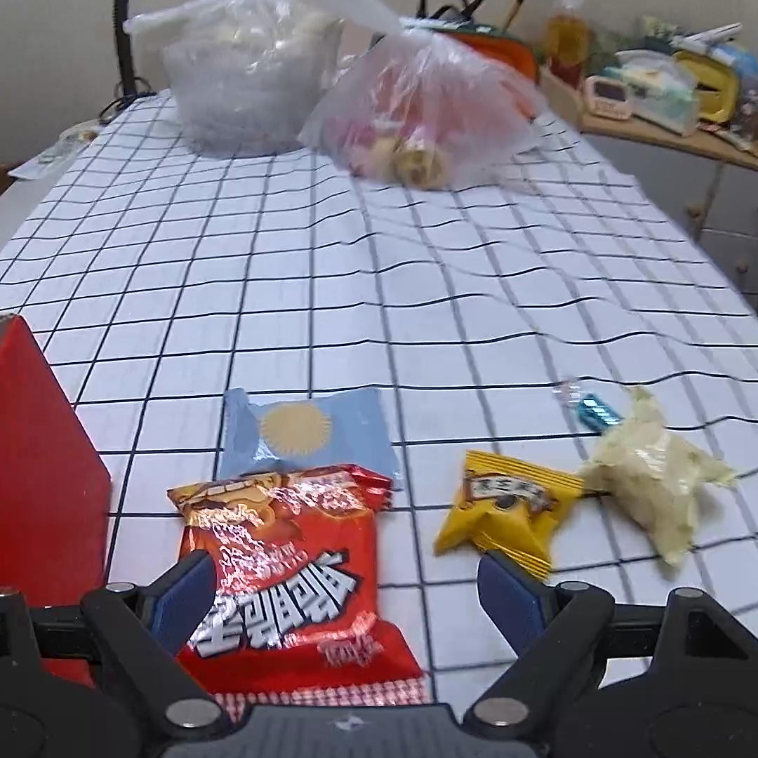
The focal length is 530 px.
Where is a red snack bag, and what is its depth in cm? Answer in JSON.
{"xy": [293, 628], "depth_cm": 17.4}
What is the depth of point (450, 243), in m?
0.391
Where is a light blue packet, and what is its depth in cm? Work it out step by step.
Position in the image: (340, 429)
Endpoints: (225, 428), (389, 438)
Span in pixels = √((389 - 225)² + (438 - 428)²) = 164 px
Real span ≈ 8.3 cm
Depth = focal length × real span / span in pixels = 530 × 8.3 / 164 = 26.8 cm
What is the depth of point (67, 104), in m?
0.738
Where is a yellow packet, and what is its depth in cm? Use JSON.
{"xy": [512, 504], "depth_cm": 21.3}
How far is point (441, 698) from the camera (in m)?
0.183
